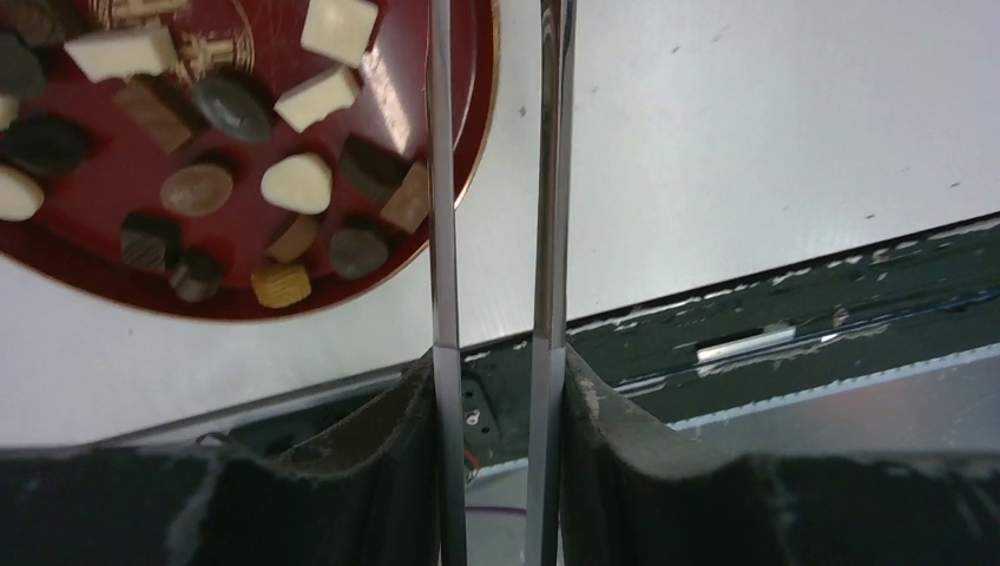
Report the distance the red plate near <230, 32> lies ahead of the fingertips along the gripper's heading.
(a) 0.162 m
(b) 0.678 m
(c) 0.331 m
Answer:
a
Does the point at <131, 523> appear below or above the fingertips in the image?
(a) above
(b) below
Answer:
b
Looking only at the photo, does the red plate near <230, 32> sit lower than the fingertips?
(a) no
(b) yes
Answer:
a
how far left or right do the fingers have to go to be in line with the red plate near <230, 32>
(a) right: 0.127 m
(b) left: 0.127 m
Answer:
b
